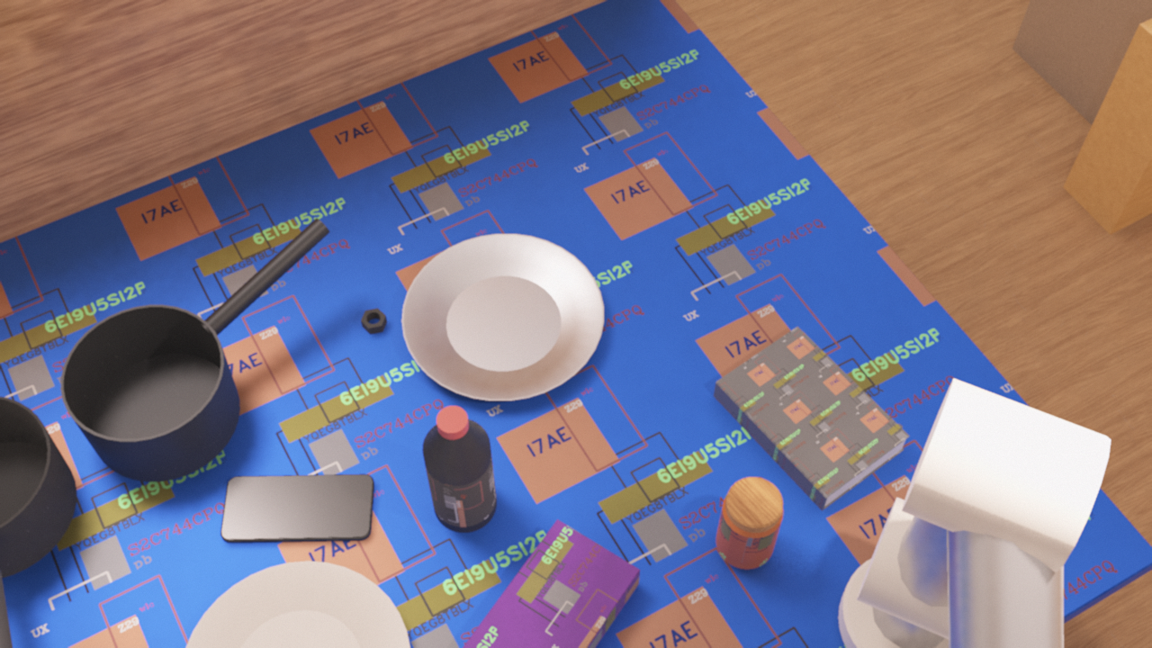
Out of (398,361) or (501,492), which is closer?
(501,492)

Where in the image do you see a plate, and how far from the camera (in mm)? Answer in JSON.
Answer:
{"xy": [502, 317], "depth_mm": 1566}

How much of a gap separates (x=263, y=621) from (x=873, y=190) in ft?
5.086

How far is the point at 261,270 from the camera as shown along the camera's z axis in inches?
58.03

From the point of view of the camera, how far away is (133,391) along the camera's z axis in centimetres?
151.1

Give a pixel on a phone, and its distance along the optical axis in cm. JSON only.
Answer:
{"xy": [298, 508], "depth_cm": 142.5}

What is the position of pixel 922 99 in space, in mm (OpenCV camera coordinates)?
(682, -442, 2644)

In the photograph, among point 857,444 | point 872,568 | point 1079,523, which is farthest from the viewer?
point 857,444

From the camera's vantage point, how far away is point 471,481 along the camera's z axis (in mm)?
1328

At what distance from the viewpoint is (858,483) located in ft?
4.753

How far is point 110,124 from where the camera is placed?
1583mm

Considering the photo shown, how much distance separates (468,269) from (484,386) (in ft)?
0.547

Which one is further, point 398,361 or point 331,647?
point 398,361

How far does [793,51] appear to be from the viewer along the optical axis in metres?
2.716

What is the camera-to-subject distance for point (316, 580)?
1375 mm

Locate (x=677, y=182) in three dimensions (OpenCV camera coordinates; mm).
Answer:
(127, -178, 1684)

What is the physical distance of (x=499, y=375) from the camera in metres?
1.518

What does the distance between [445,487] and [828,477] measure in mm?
405

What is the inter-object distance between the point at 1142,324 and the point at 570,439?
1.327 m
